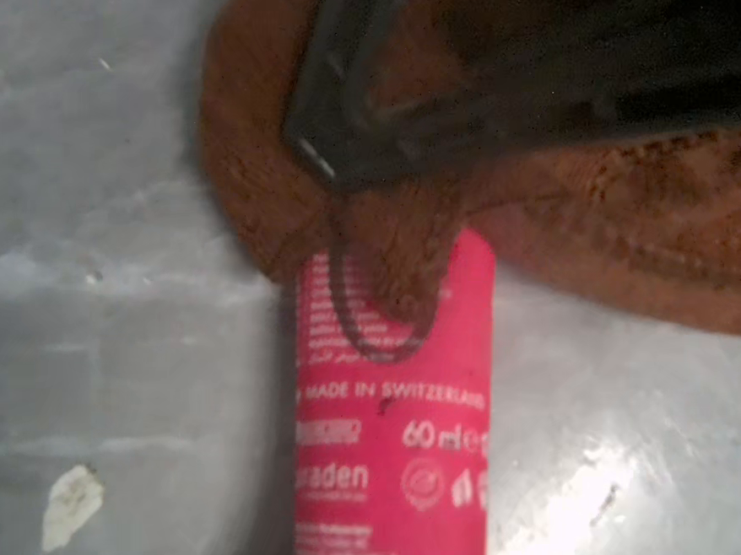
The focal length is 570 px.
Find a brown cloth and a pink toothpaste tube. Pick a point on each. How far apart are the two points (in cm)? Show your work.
Brown cloth: at (716, 234), depth ≈ 11.7 cm
Pink toothpaste tube: at (392, 479), depth ≈ 8.6 cm
Offset in the image plane ≈ 7.9 cm
Depth offset = 11.7 - 8.6 = 3.1 cm
Straight-line distance = √(offset in the image plane² + depth offset²) = √(7.9² + 3.1²) = 8.5 cm
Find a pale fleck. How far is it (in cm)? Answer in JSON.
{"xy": [73, 504], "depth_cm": 9.7}
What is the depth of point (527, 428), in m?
0.114
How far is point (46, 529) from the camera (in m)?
0.096
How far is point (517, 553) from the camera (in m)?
0.109
